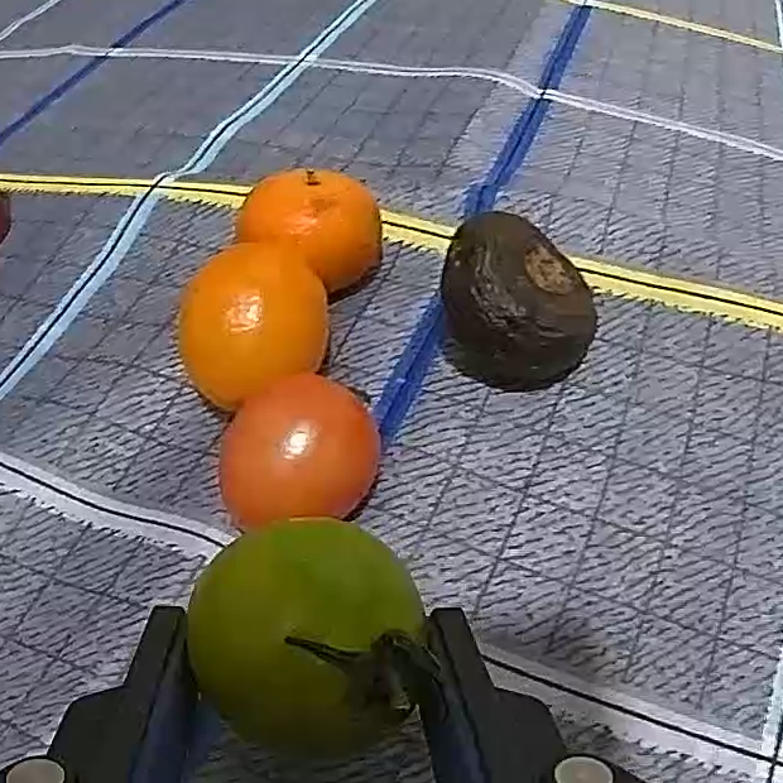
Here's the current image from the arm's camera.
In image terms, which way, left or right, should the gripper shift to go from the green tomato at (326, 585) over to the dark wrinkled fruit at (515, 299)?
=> Right
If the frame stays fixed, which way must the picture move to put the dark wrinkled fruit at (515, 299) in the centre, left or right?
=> Left
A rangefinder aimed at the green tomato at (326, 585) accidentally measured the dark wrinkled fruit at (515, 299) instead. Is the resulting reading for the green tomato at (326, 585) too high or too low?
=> Too high
